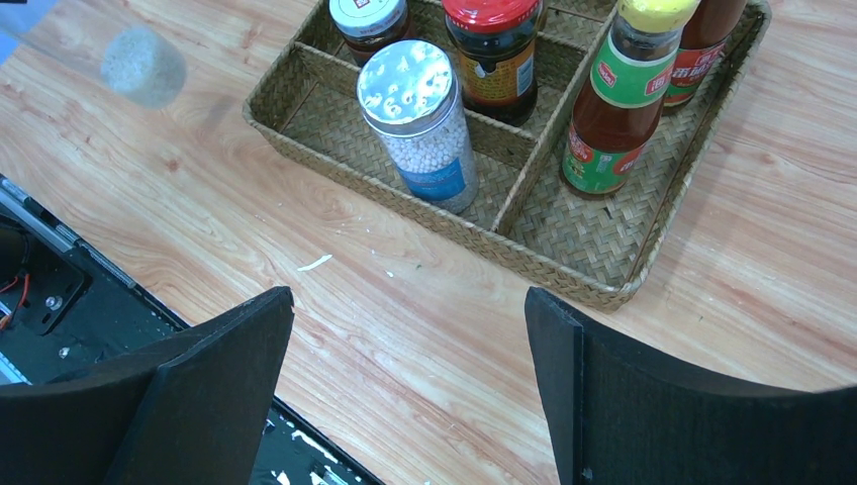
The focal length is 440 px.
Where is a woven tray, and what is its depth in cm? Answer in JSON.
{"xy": [578, 245], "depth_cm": 34.8}
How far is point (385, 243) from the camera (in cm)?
38.4
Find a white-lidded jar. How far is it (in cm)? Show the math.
Position in the image: (408, 88)
Edges: (382, 142), (464, 116)
Size in pixels = √((464 − 382)² + (142 − 116)²) = 86 px
Physical size ≈ 5.2 cm
Distance from the camera = focal length × physical size ÷ size in pixels = 440 × 5.2 ÷ 86 = 26.6 cm
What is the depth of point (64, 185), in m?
0.48
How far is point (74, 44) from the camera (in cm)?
55.1
